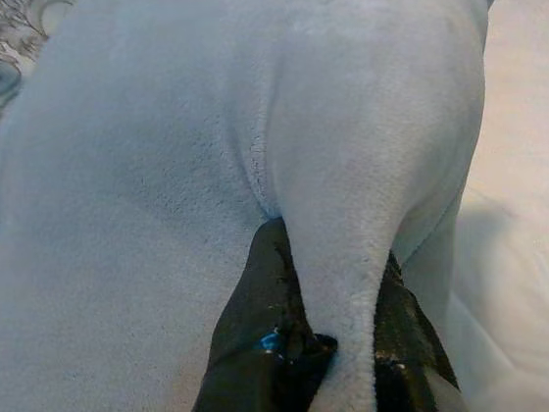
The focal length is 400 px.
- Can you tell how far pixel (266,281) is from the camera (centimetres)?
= 6.5
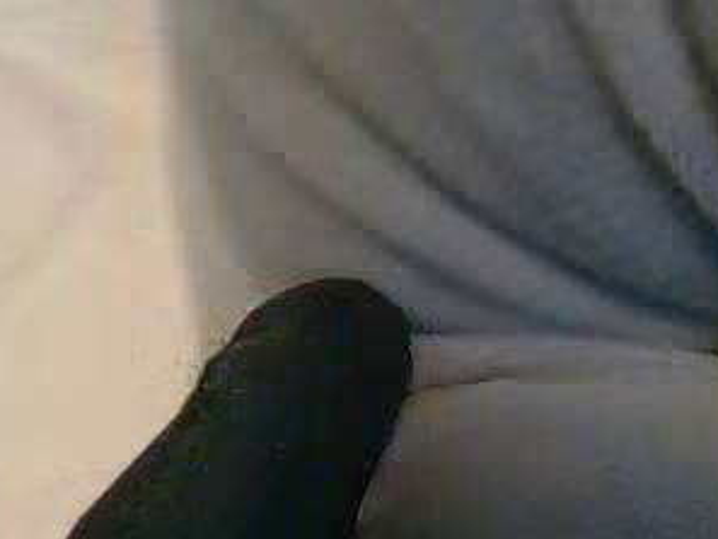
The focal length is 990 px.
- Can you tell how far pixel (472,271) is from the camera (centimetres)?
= 9.8
